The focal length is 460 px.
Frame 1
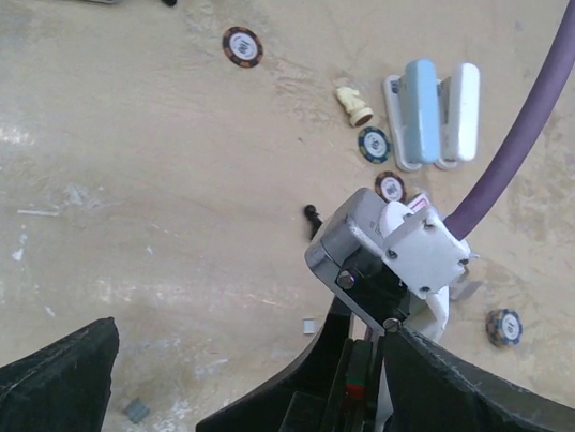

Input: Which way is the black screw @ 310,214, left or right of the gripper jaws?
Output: right
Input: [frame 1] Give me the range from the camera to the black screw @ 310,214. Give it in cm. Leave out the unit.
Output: 41.5
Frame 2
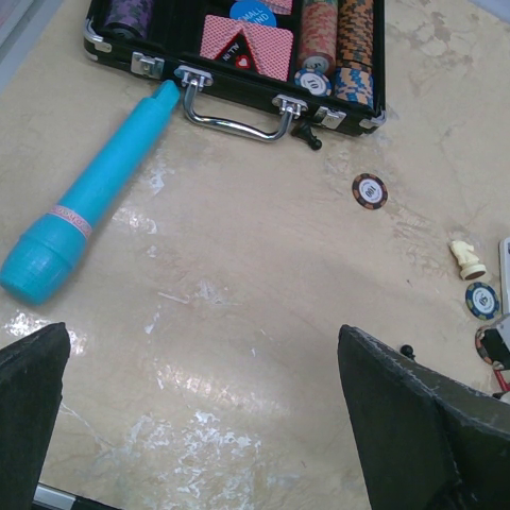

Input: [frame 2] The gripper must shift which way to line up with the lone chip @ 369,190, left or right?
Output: right
